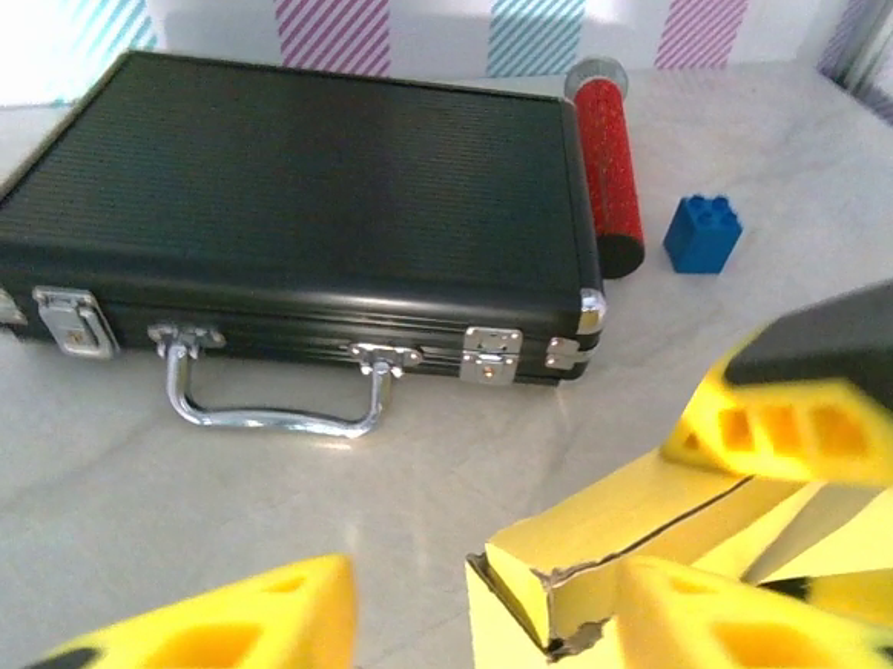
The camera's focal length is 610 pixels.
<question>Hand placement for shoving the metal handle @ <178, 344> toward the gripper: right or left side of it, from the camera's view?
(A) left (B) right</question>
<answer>(A) left</answer>
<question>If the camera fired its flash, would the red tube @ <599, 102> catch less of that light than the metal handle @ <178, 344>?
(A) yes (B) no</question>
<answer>(A) yes</answer>
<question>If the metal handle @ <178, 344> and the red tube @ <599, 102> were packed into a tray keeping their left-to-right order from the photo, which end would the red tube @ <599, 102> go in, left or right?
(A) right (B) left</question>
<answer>(A) right</answer>
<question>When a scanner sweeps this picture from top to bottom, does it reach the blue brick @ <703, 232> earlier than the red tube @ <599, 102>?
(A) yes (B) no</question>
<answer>(B) no</answer>
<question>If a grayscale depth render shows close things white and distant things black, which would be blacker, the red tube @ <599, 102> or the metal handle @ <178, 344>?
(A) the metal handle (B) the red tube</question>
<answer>(B) the red tube</answer>
